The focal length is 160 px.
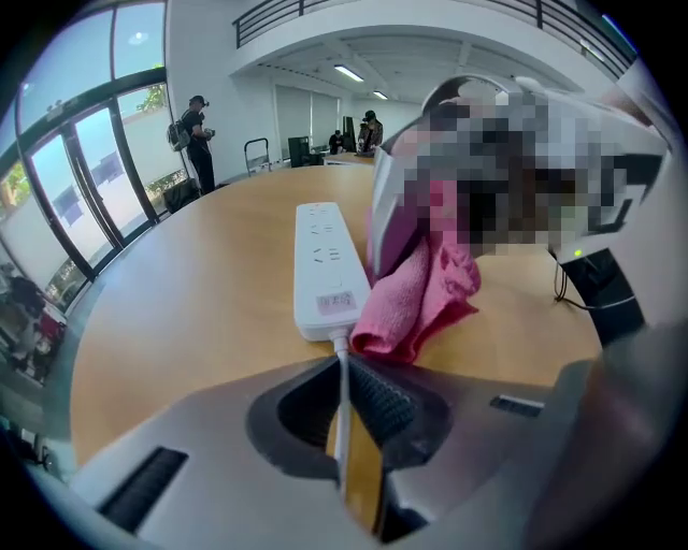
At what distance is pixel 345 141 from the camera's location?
368.6 centimetres

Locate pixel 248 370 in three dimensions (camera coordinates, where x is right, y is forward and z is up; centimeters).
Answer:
(-7.5, 10.9, -7.5)

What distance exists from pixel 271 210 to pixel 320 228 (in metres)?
0.192

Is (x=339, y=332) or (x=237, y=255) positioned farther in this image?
(x=237, y=255)

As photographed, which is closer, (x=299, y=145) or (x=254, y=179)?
(x=254, y=179)

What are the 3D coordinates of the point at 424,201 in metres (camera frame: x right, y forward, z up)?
(0.042, 0.076, 0.040)

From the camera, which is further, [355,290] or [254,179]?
[254,179]

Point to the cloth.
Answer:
[419,295]

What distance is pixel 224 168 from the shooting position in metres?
2.488

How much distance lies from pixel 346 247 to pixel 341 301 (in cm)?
5.2

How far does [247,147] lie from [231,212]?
3.324m

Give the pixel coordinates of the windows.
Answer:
(127,161)

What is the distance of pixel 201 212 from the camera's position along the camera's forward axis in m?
0.295

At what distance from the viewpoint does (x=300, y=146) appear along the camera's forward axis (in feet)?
11.519

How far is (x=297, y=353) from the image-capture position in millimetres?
121

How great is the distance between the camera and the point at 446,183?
0.067 m

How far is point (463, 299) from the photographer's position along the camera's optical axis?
0.245 feet

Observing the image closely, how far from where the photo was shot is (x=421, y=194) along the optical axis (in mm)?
74

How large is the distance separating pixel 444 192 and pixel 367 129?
3385 mm
